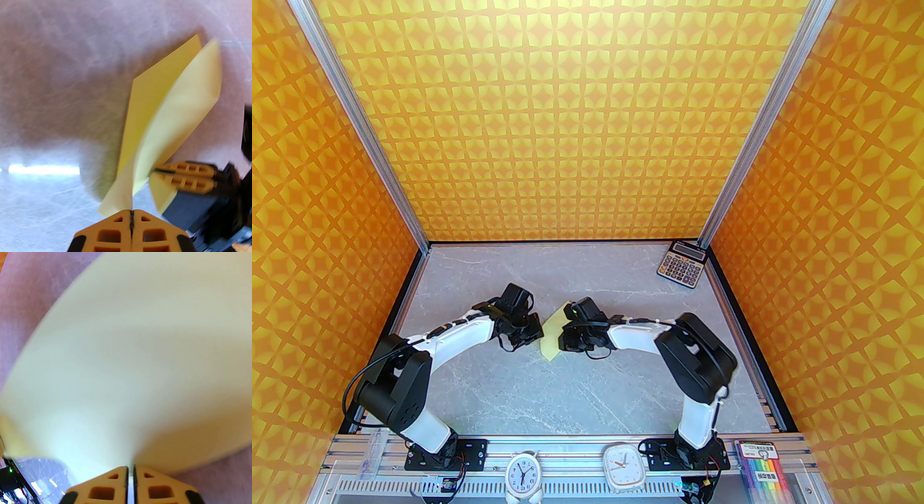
**Check the distance from my fingertips to the paper near [140, 354]. (Unit: centimeters) No need to be exact. Just the number.**
6

